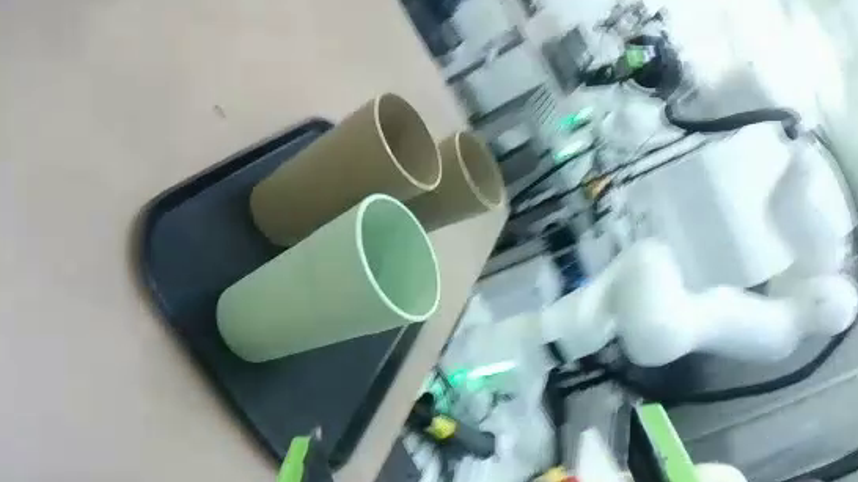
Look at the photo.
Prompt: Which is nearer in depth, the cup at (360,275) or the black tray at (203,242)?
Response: The cup

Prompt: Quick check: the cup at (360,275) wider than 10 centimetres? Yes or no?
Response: No

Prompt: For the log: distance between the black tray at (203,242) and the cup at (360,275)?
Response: 16.6 centimetres

